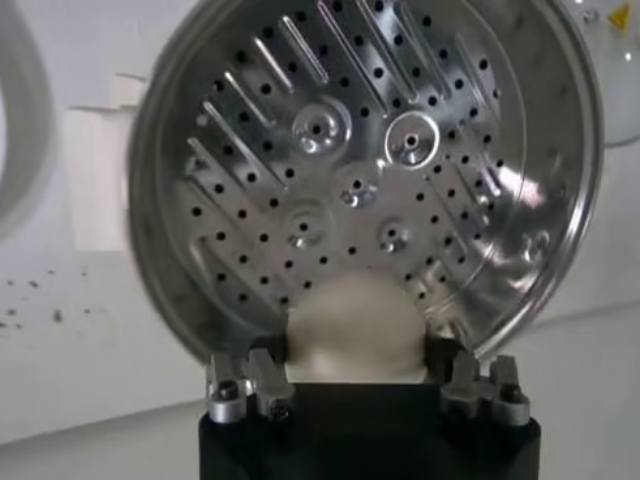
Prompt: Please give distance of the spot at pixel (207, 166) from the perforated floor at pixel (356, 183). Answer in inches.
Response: about 4.2 inches

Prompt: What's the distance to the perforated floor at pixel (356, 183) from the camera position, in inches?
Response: about 12.6 inches

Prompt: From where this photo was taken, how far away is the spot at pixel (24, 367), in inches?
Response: about 18.9 inches

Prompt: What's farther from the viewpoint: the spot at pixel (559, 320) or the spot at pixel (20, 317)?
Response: the spot at pixel (559, 320)

